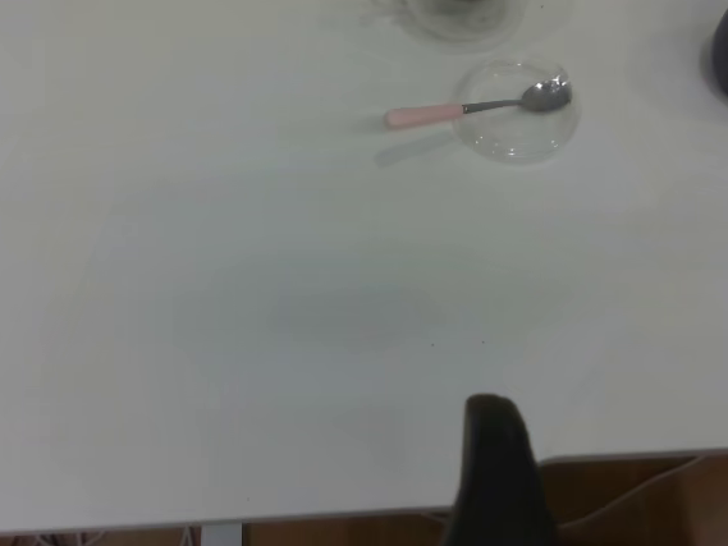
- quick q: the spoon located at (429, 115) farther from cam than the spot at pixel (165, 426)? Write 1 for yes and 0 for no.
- 1
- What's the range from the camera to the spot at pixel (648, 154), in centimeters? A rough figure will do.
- Depth: 55 cm.
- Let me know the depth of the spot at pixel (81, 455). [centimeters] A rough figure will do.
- About 47 cm.
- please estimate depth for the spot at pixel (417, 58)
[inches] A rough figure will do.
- 23 in from the camera.
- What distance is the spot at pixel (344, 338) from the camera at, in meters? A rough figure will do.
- 0.49 m from the camera.
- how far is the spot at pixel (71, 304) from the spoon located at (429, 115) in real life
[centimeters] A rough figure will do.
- My estimate is 27 cm.
